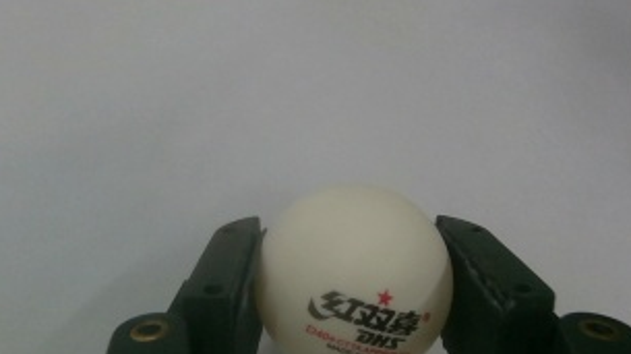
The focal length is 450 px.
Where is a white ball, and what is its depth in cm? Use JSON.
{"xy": [354, 282], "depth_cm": 6.7}
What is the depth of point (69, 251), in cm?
13.0
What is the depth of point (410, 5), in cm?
22.1
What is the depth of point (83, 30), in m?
0.177
